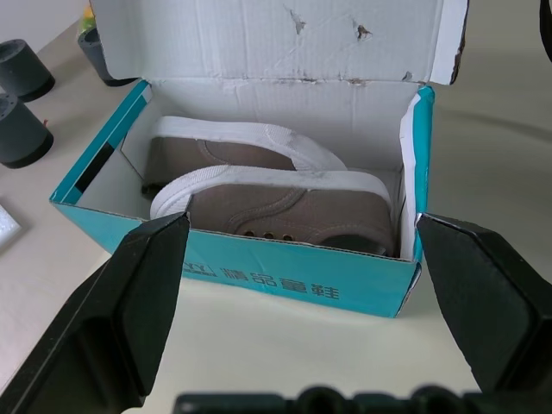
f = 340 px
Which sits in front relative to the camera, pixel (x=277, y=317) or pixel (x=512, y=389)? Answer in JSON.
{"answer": "pixel (x=512, y=389)"}
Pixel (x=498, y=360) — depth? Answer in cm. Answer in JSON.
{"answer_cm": 6.7}
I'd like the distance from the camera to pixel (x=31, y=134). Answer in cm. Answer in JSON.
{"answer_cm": 37.1}
